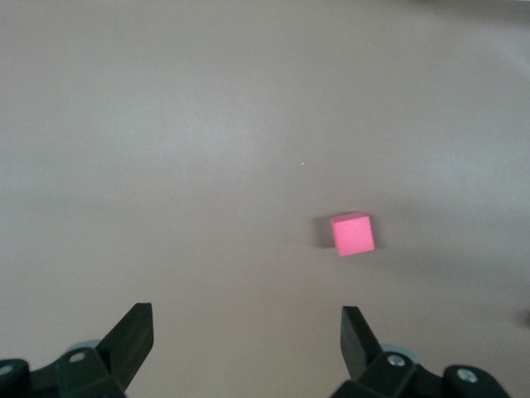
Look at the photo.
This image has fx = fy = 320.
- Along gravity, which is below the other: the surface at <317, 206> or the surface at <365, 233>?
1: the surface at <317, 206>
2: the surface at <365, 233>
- 1
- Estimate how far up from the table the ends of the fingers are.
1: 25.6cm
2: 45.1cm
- 2
